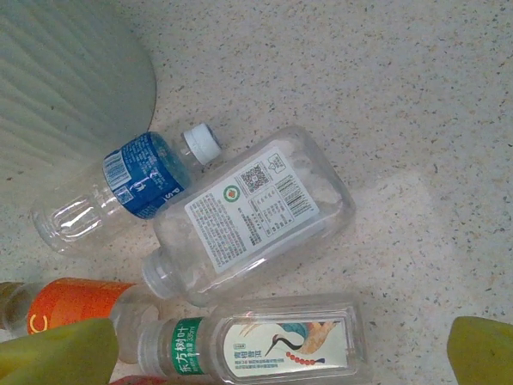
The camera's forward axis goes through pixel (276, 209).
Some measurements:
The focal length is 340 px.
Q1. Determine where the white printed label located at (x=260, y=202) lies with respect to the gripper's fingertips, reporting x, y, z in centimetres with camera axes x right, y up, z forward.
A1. [-1.2, 4.0, 14.8]

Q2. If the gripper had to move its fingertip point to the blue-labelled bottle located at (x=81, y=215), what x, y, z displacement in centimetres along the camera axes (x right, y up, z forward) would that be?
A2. [-15.5, 3.0, 17.0]

